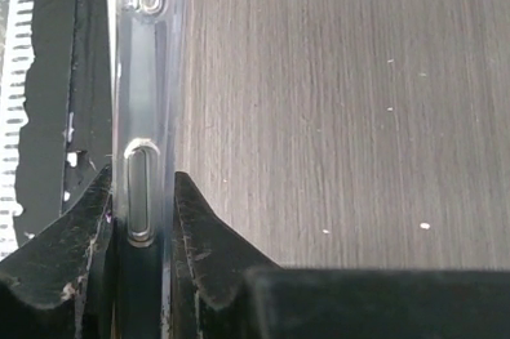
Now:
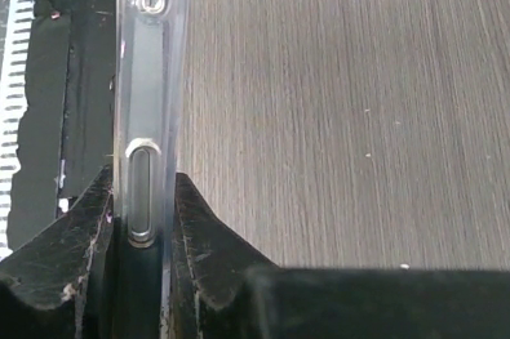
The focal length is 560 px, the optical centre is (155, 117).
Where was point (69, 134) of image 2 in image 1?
[77, 86]
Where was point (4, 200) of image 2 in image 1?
[12, 154]
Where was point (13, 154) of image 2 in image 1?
[20, 106]
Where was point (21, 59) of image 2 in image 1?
[27, 8]
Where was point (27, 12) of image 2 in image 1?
out of view
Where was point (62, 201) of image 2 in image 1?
[71, 155]
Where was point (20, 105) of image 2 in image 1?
[26, 56]
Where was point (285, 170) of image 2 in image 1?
[302, 124]
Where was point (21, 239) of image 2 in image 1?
[29, 193]
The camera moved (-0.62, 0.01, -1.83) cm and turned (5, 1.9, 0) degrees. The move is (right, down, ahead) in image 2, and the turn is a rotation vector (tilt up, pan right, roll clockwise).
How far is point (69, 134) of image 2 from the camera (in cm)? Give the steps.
In image 1: (77, 86)
Lens distortion: small
Without the rotation = (77, 86) rotated by (-5, -1.9, 0) degrees = (58, 135)
Disparity in x = 58 - 69 = -11 px
Pixels from centre = 58 - 155 = -97 px
Depth = (focal length × move right - pixels from centre × move ahead) / disparity = (560 × (-0.62) - (-97) × (-1.83)) / (-11) = (-347.2 - 177.51) / (-11) = -524.71 / (-11) = 47.7 cm
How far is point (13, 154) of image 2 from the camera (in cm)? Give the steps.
In image 1: (20, 106)
Lens distortion: small
Without the rotation = (20, 106) rotated by (-5, -1.9, 0) degrees = (0, 155)
Disparity in x = 0 - 13 = -13 px
Pixels from centre = 0 - 155 = -155 px
Depth = (focal length × move right - pixels from centre × move ahead) / disparity = (560 × (-0.62) - (-155) × (-1.83)) / (-13) = (-347.2 - 283.65) / (-13) = -630.85 / (-13) = 48.5 cm
